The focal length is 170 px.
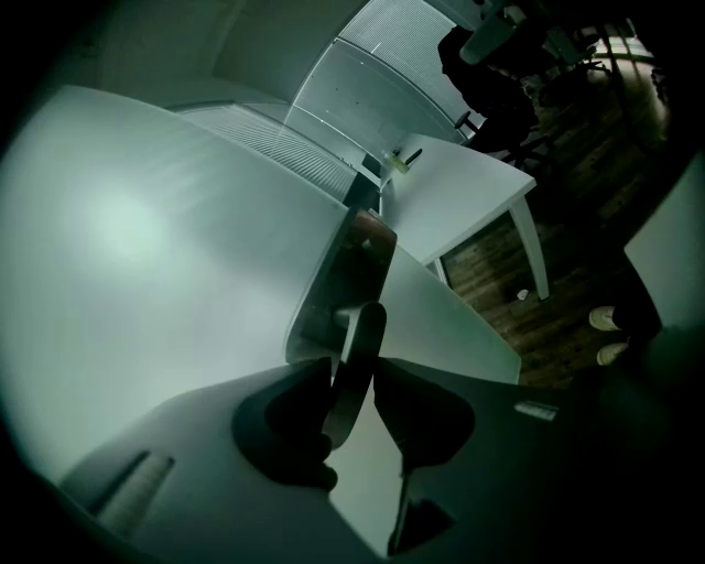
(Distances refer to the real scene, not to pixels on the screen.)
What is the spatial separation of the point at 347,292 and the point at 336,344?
0.04m

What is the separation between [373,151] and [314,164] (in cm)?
173.6

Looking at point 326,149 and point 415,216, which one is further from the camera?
point 326,149

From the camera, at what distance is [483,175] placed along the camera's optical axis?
0.38m

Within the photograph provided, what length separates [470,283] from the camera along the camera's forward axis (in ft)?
3.31

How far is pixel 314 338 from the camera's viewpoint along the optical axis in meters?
0.12

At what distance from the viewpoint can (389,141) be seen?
194.8 cm

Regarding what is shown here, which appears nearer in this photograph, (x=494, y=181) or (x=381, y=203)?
(x=494, y=181)

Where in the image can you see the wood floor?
[518, 264]

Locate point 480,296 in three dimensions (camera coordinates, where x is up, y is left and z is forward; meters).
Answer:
(-0.119, -0.807, 0.901)

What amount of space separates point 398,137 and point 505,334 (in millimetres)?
2589

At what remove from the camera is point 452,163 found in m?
0.55

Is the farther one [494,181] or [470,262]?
[470,262]

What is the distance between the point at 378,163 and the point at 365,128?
57.8 cm

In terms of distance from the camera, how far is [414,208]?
657mm

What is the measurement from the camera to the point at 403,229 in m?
0.65

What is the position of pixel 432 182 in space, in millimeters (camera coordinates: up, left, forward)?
(423, -347, 632)

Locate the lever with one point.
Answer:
(360,329)

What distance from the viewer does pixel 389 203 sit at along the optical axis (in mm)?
956
